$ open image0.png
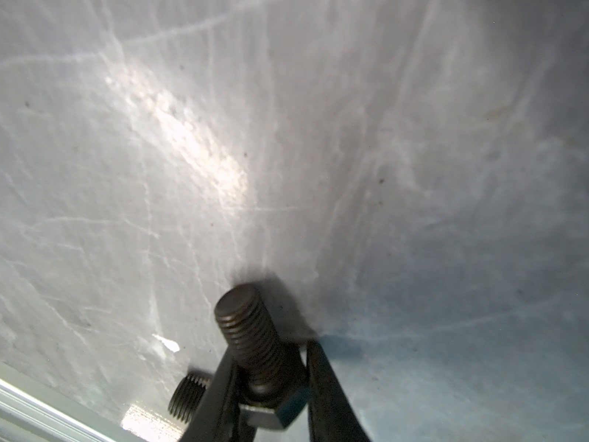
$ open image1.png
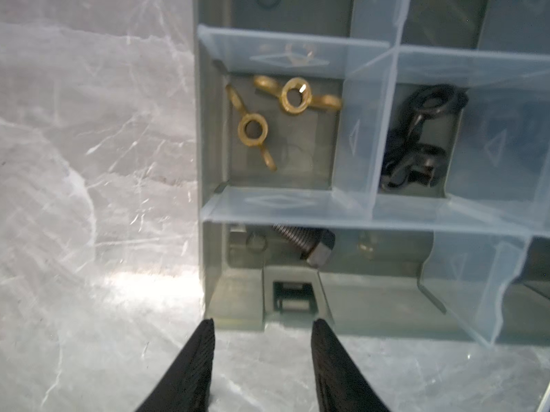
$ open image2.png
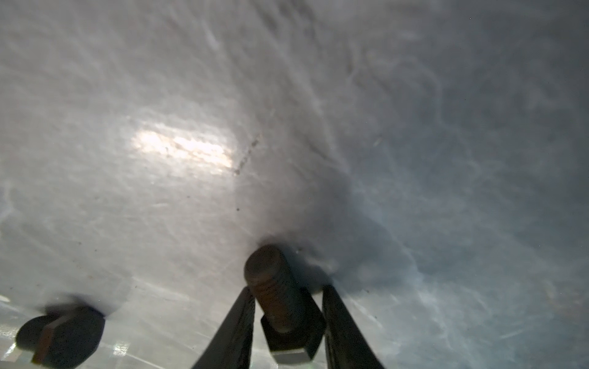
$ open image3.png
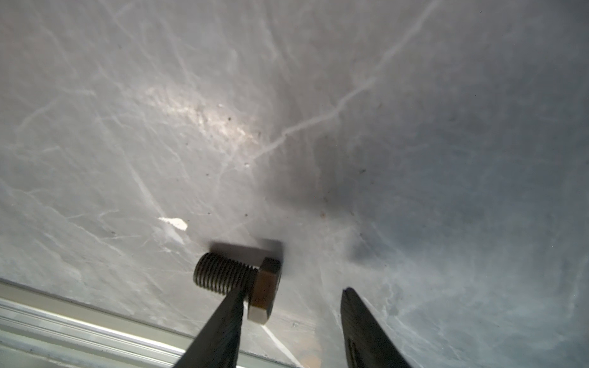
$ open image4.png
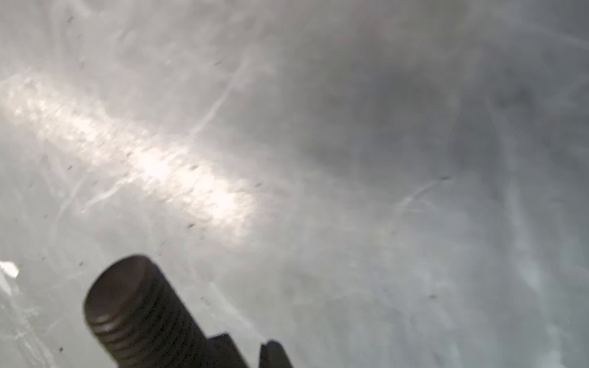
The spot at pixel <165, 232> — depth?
150 millimetres

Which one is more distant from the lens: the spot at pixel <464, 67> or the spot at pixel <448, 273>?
the spot at pixel <448, 273>

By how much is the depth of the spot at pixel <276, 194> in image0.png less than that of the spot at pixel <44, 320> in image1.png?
113 millimetres

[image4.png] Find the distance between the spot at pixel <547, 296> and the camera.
162 millimetres

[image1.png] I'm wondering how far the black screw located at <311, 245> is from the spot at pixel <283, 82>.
92 millimetres

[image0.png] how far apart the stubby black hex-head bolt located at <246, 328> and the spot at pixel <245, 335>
2 millimetres

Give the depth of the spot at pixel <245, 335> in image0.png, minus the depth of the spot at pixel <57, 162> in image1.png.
-71 millimetres

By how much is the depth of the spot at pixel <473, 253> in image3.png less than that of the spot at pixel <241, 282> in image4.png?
62 millimetres

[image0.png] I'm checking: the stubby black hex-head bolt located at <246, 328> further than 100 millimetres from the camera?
no

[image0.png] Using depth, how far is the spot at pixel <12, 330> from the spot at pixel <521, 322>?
222 millimetres

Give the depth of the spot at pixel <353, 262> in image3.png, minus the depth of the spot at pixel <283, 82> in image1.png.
-23 millimetres

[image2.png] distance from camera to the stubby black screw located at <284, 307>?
76 millimetres

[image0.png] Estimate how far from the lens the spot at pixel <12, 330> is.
121 millimetres

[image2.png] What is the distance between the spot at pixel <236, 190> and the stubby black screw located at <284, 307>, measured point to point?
44 millimetres

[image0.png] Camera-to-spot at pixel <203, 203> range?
70 millimetres

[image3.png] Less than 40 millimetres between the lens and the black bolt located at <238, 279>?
no

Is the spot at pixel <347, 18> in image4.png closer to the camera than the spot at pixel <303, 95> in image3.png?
no

